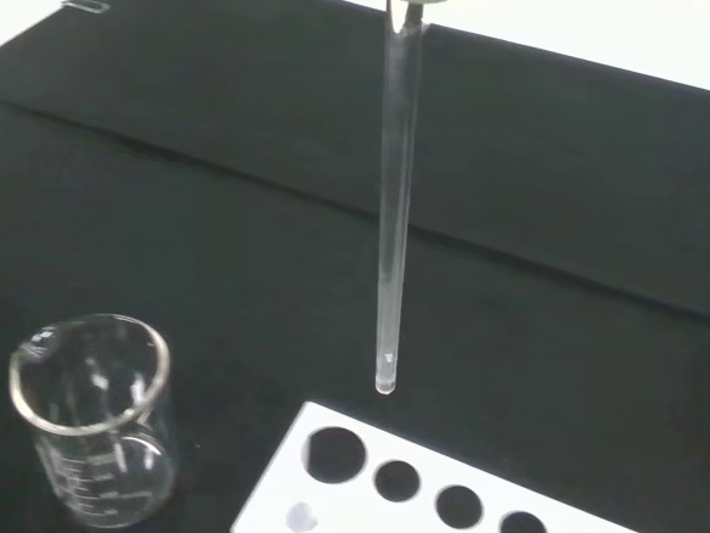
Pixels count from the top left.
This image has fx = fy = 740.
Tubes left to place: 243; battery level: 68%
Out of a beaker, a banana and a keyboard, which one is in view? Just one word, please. Beaker
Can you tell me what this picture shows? A clear glass tube hangs upright above a black surface, with a glass beaker at the lower left and a white rack with round holes at the bottom.
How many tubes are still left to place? 243 tubes
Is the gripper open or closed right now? The gripper looks closed around the top of a clear glass tube, though only a little of it is in view.
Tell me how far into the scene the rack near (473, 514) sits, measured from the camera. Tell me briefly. Estimated at 12.8 inches.
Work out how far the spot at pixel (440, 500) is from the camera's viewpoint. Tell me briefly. Close to 12.8 inches.
